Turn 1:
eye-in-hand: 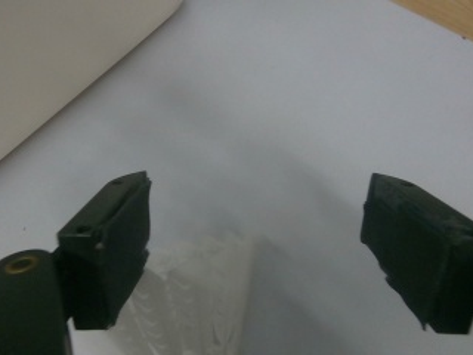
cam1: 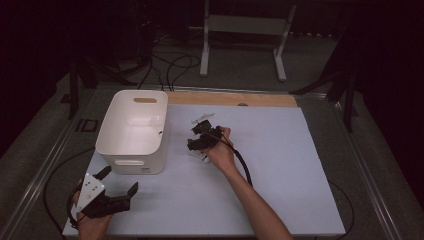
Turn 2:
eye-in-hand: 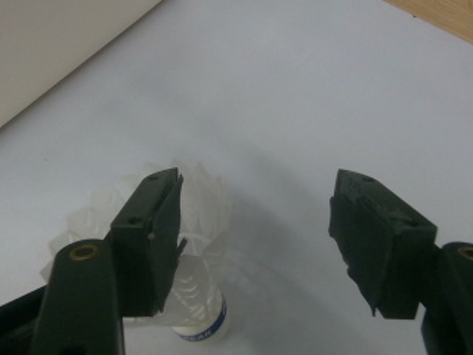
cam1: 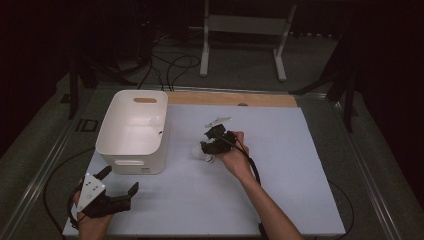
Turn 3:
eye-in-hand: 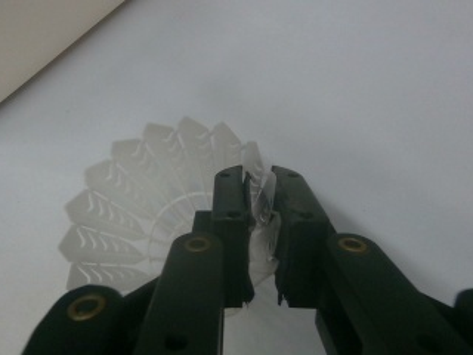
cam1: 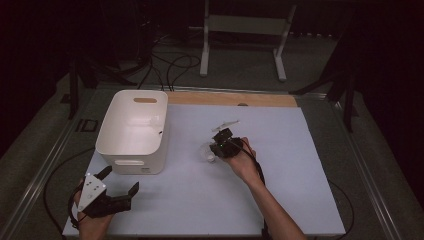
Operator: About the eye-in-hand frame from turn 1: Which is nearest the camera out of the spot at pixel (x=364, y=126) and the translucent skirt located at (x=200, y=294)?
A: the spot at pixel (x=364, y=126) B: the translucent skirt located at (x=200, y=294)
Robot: B
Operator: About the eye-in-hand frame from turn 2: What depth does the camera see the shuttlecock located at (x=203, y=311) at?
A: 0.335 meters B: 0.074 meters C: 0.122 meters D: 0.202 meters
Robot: C
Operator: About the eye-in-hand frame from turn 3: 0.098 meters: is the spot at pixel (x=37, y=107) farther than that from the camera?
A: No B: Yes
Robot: B
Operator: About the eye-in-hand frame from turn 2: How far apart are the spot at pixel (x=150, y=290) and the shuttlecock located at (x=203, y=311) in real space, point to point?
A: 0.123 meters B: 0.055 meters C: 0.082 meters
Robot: B
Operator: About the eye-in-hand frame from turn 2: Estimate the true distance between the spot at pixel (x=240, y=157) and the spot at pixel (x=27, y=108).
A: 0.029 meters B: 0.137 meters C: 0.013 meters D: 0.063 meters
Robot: B
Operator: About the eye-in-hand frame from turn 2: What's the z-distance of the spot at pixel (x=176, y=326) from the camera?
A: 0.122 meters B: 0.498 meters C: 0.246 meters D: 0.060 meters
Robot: A
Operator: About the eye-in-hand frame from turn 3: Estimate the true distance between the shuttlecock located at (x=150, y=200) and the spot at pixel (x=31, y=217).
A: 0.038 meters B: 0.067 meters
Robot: B
